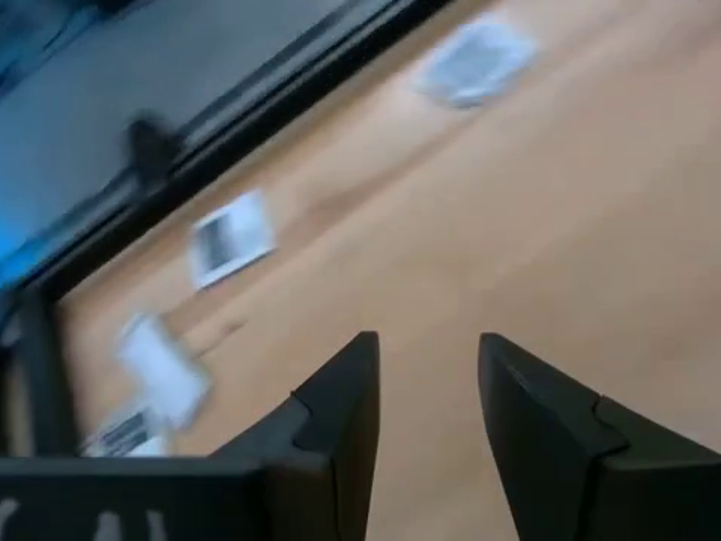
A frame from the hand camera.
So how far away from us is the spot at pixel (526,182) in this picture?

0.254 meters

Checking: how far is the spot at pixel (299,90) from my camera right now?

0.331 meters

Find the real distance, not the image one, between the spot at pixel (395,311) and the spot at pixel (314,173).

0.114 meters

Which is nearer in depth, the spot at pixel (146,26) or the spot at pixel (395,311)?

the spot at pixel (395,311)

Give the depth of the spot at pixel (579,335) relative to the camera.

0.214 meters

distance camera the spot at pixel (661,74)

0.248 meters

